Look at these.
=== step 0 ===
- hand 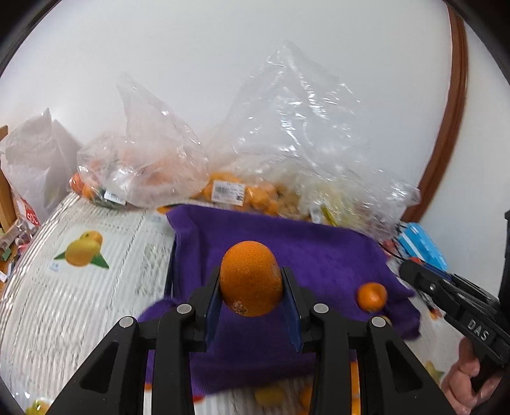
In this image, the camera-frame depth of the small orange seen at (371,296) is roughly 21.1 cm.
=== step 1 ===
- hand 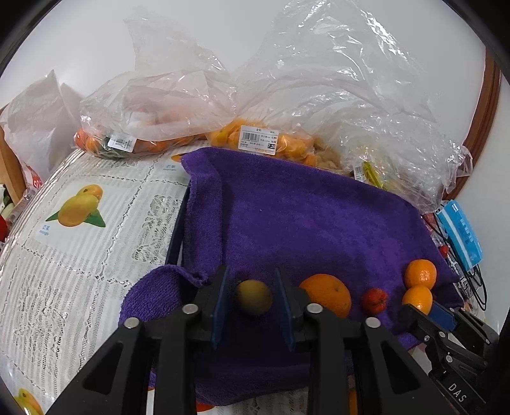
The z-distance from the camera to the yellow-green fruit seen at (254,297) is 11.6 cm.
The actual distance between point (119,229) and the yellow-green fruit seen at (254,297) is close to 13.3 cm.
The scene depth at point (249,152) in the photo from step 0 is 19.6 cm.
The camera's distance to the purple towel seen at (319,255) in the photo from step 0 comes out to 30.2 cm.
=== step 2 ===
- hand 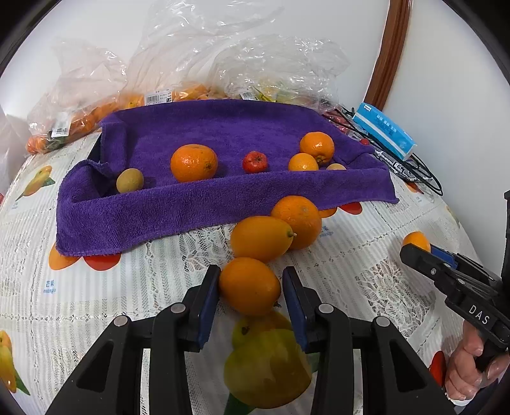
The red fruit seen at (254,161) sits 18.1 cm from the camera.
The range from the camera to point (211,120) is 26.8 cm.
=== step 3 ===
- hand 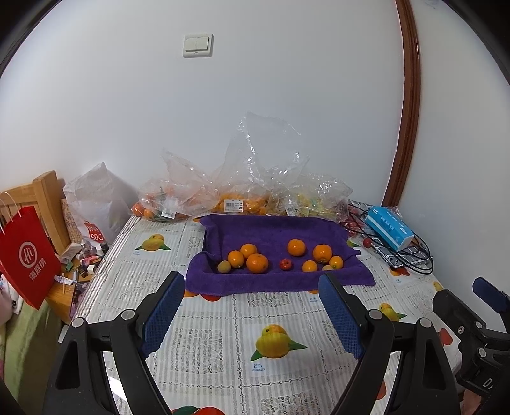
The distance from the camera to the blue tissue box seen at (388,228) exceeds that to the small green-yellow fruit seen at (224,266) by 10.9 cm.
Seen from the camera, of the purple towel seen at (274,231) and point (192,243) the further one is the purple towel seen at (274,231).
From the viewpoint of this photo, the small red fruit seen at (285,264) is 38.7 cm away.
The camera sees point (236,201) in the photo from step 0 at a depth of 33.4 cm.
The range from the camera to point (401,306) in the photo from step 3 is 30.9 cm.
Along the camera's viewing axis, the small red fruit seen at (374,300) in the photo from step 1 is 13.2 cm out.
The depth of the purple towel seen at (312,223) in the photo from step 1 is 20.5 cm.
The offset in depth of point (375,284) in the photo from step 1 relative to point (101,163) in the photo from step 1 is -3.5 cm.
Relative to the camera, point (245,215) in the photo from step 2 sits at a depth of 15.2 cm.
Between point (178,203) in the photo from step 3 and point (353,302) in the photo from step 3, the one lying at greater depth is point (178,203) in the photo from step 3.
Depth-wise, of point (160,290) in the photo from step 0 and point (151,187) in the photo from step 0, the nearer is point (160,290) in the photo from step 0.
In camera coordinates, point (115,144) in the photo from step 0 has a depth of 20.4 cm.
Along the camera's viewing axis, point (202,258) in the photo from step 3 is 35.4 cm out.
